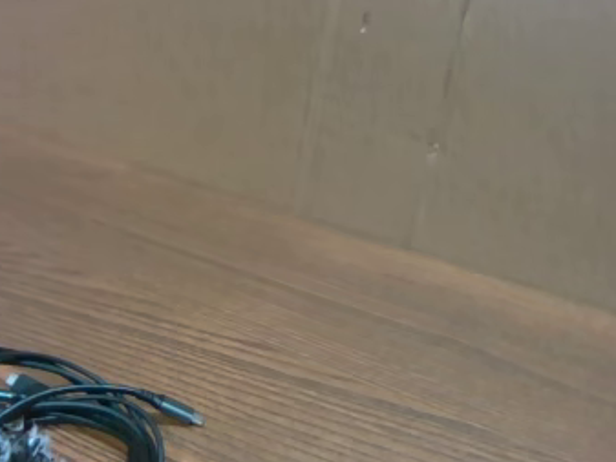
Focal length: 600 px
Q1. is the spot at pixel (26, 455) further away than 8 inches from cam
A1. no

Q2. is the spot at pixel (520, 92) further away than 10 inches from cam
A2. yes

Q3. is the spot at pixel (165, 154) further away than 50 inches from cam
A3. no

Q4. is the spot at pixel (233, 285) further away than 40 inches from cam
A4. no

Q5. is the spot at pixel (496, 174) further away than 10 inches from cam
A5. yes

